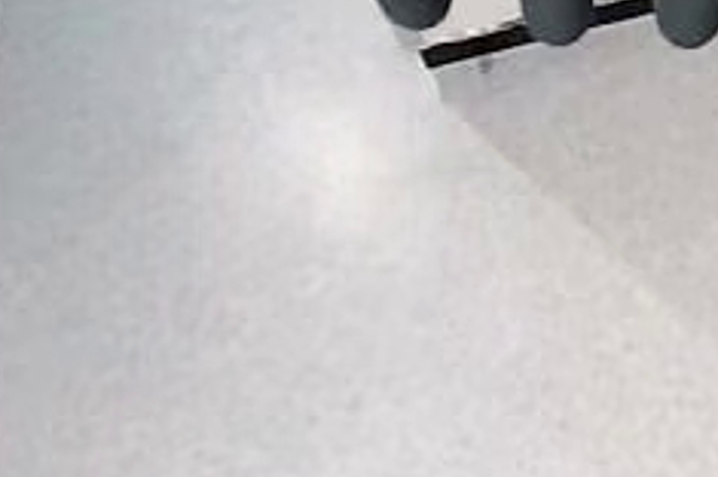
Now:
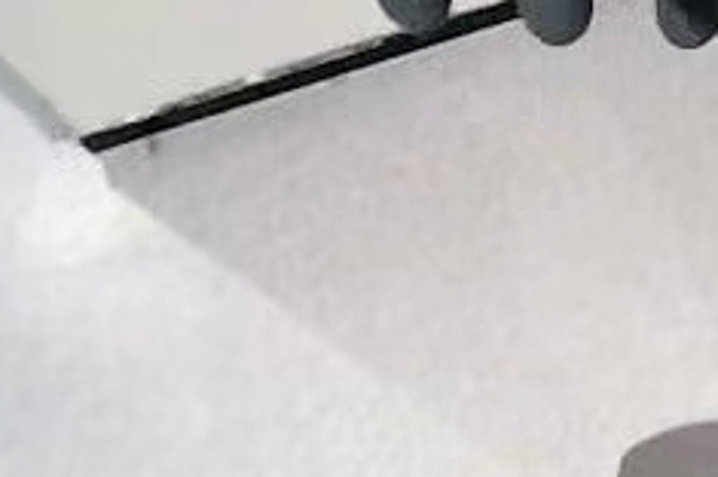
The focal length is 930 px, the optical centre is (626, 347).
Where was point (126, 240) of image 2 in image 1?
[454, 153]
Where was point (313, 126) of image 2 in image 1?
[642, 55]
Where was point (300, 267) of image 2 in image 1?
[620, 197]
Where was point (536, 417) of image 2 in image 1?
out of view
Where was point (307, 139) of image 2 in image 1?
[635, 67]
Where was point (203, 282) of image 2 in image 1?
[525, 203]
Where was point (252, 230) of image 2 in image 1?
[575, 155]
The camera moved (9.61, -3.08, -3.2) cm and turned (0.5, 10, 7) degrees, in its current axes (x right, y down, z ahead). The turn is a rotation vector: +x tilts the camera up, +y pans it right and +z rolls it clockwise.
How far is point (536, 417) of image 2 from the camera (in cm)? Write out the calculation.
In image 1: out of view, so can't triangulate
Estimated depth ~ 59.1 cm
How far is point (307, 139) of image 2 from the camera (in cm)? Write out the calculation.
In image 1: (635, 67)
Lens distortion: small
With the camera's turn undone = (635, 67) rotated by (-0.5, -10, -7) degrees = (437, 82)
Parallax in x = 437 - 307 = 130 px
Pixels from centre = 437 - 626 = -189 px
Depth = (focal length * move right - pixels from centre * move ahead) / parallax = (930 * 9.61 - (-189) * (-3.2)) / 130 = (8937.3 - 604.8) / 130 = 8332.5 / 130 = 64.1 cm
